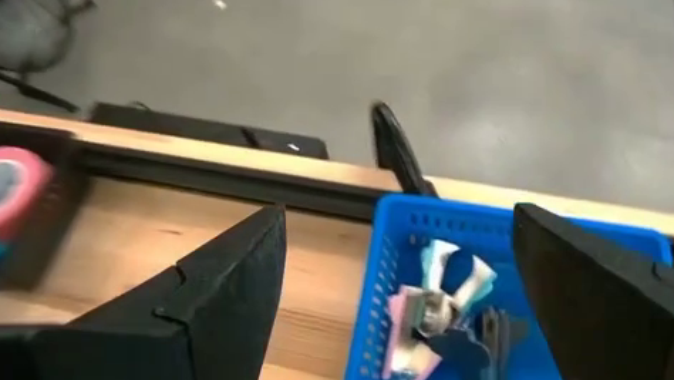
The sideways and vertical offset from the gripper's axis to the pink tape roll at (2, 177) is 25.4 centimeters left and 7.4 centimeters down.
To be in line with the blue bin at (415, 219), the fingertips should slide 2.1 centimeters right.
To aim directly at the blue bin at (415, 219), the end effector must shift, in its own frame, down.
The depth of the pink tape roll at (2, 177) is 30.6 centimeters.
